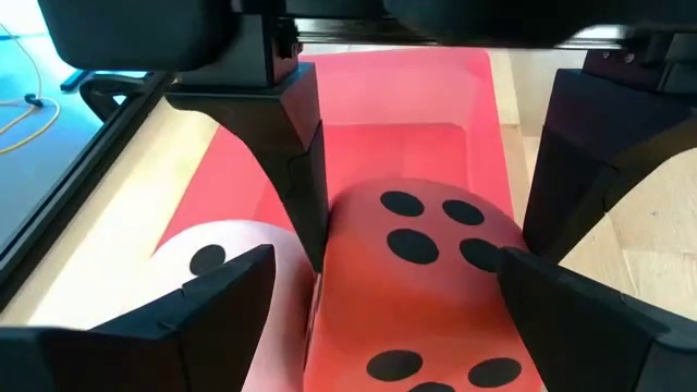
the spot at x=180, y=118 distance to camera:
347 millimetres
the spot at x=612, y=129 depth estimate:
95 millimetres
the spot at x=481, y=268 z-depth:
109 millimetres
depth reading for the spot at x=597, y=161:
98 millimetres
